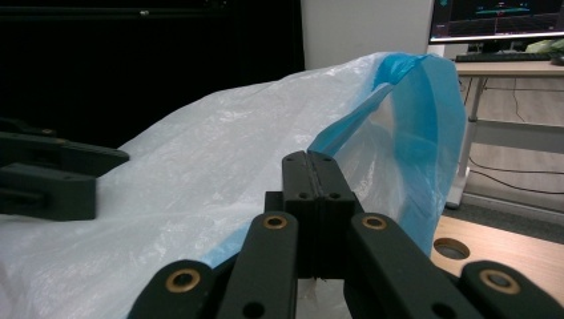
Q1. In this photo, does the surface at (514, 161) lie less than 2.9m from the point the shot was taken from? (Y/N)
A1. Y.

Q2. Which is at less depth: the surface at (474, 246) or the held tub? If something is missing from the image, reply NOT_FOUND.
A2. NOT_FOUND

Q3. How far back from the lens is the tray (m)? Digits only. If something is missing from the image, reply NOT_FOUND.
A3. NOT_FOUND

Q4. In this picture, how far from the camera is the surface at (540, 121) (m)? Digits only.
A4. 2.5

